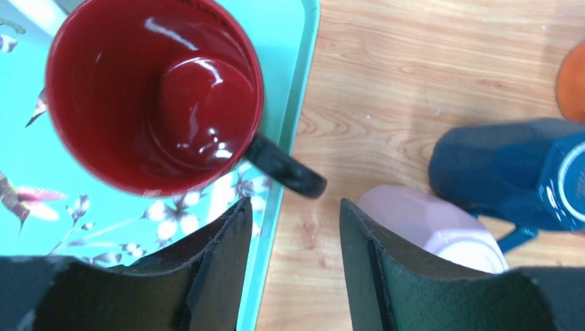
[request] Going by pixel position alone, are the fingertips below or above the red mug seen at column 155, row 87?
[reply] Below
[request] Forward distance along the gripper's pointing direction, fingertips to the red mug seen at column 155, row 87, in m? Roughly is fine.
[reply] 0.11 meters
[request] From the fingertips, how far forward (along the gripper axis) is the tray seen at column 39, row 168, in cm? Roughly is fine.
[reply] 8 centimeters
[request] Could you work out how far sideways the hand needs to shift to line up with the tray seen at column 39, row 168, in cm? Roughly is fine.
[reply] 22 centimeters left
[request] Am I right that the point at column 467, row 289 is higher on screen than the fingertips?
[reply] No
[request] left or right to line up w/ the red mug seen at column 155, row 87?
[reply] Left
